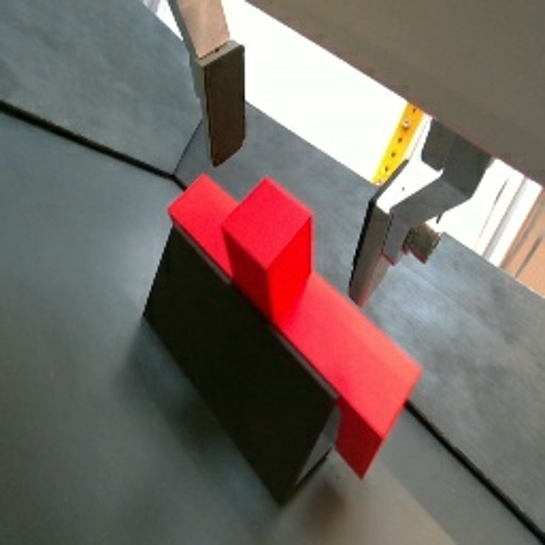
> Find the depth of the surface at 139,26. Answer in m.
That's 0.500 metres.
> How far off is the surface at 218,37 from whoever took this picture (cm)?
Close to 13.7 centimetres.
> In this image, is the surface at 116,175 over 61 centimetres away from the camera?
no
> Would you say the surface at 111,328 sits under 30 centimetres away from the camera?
yes
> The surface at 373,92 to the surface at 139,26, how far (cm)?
~47.3 centimetres
